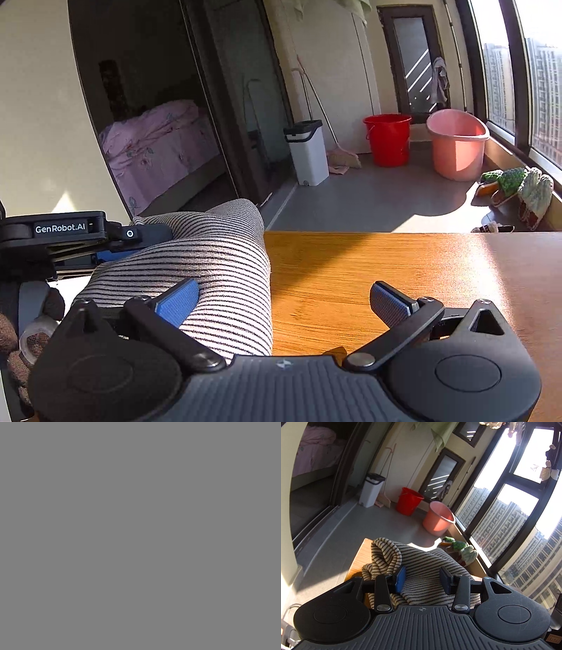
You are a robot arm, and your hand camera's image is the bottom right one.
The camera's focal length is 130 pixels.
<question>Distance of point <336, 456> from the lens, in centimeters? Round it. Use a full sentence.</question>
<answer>The distance from the camera to point <336, 456> is 130 centimeters.</answer>
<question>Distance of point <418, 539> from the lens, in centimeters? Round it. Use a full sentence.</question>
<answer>The distance from the camera to point <418, 539> is 149 centimeters.</answer>
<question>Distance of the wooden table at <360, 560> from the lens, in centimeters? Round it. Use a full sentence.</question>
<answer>The distance from the camera to the wooden table at <360, 560> is 20 centimeters.</answer>
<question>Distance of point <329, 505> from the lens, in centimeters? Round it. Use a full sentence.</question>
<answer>The distance from the camera to point <329, 505> is 99 centimeters.</answer>
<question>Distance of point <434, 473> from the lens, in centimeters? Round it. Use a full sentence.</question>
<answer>The distance from the camera to point <434, 473> is 188 centimeters.</answer>
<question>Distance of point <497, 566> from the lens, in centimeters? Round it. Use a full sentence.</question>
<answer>The distance from the camera to point <497, 566> is 108 centimeters.</answer>
